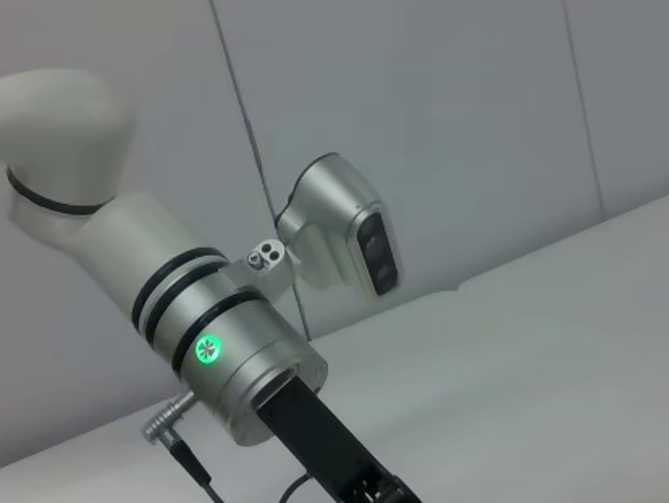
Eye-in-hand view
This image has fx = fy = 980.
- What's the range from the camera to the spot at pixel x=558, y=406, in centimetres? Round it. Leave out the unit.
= 68
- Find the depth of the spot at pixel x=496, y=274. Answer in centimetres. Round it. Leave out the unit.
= 104
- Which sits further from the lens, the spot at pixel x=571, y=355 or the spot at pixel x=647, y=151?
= spot at pixel x=647, y=151
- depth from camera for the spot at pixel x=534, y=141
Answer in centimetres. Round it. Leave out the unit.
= 109
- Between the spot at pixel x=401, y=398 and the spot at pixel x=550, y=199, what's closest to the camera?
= spot at pixel x=401, y=398
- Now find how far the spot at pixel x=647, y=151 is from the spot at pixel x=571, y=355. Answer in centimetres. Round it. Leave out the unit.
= 47
